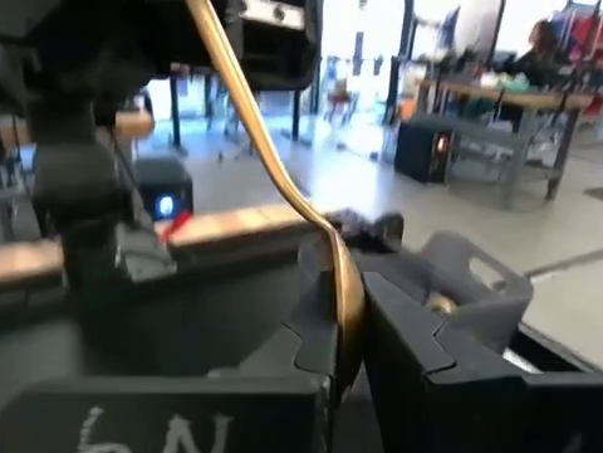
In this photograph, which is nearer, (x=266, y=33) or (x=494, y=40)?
(x=266, y=33)

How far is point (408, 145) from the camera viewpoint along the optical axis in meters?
3.51

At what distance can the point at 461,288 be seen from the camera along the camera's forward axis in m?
0.45

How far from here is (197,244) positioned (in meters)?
0.55

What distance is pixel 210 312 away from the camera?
0.45 m

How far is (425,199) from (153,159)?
1.99 metres

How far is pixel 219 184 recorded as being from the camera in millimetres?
3257

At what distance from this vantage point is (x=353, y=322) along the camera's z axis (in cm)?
8.7

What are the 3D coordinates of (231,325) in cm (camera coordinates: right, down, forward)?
(-7.2, 10.2, 42.7)

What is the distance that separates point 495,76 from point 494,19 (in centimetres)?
66.8

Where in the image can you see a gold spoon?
(282, 188)

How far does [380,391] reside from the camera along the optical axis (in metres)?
0.08

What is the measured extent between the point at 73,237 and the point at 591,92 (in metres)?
3.65

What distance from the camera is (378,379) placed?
0.273ft

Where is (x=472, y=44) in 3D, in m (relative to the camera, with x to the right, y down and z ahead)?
(1.570, -1.661, 3.639)

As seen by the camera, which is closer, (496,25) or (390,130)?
(496,25)

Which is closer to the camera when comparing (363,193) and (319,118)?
(363,193)

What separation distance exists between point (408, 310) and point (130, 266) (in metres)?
0.45
